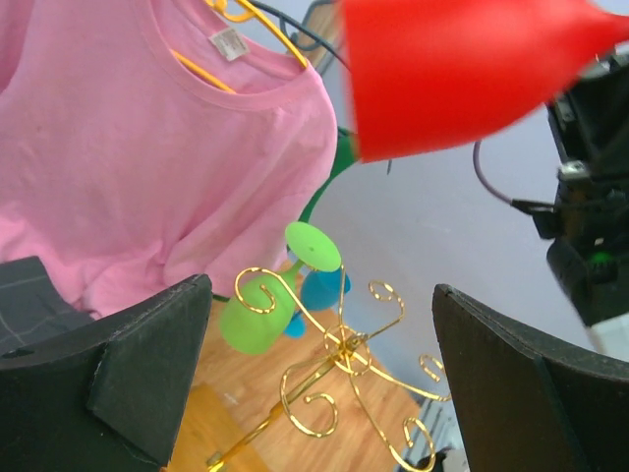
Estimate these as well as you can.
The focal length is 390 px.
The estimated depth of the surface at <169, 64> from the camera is 16.4 in.
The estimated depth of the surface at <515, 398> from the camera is 3.3 in.
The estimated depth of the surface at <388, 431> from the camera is 30.7 in.
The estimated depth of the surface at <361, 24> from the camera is 5.5 in.
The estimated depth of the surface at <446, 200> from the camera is 32.2 in.
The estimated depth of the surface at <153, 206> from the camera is 21.6 in.
